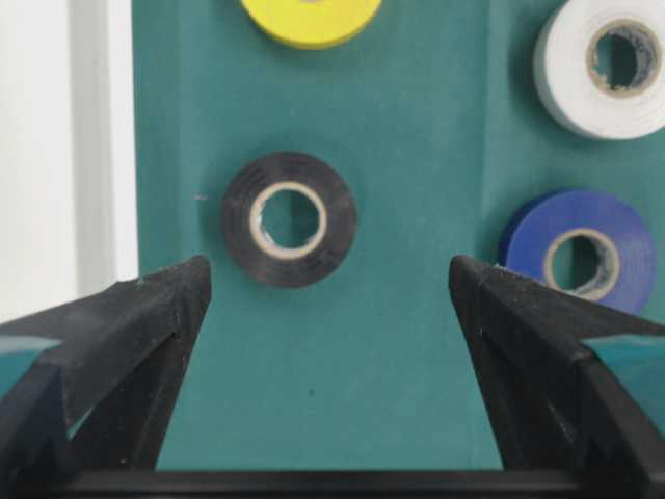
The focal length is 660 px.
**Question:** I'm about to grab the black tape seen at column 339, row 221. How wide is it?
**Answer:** approx. 0.066m

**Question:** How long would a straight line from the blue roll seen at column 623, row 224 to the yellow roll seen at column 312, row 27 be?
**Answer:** approx. 0.179m

